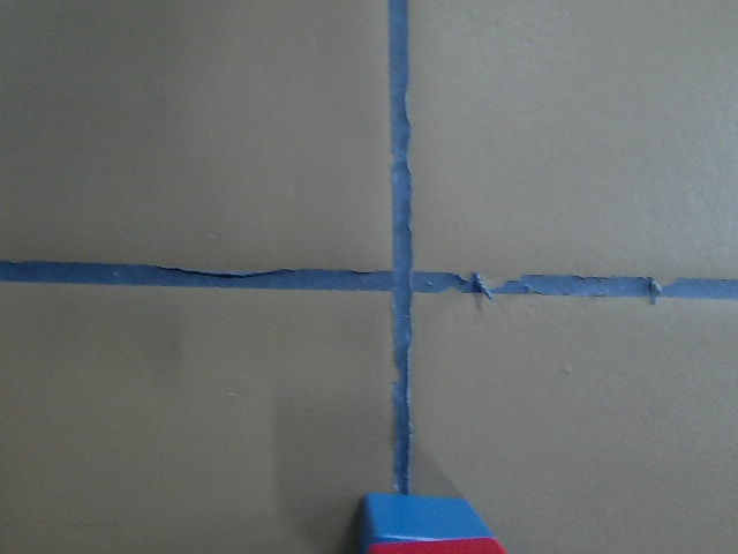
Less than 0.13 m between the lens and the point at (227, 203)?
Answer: nope
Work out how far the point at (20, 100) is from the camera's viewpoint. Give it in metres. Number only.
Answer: 0.256
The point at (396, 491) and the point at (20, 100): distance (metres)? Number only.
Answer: 0.258
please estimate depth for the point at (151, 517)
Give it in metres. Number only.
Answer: 0.246
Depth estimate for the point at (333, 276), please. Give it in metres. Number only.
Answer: 0.259
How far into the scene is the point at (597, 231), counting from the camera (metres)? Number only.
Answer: 0.267
